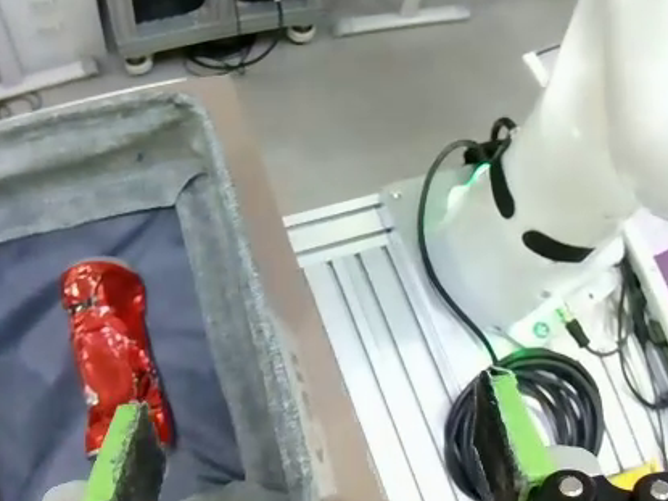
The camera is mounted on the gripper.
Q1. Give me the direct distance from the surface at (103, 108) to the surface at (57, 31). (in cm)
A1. around 127.3 cm

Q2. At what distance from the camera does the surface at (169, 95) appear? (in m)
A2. around 0.364 m

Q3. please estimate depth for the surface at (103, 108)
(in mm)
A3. around 356 mm

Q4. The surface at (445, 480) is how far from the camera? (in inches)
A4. around 19.4 in

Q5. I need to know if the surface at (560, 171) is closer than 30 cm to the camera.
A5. no

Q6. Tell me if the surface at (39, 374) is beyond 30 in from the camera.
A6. no

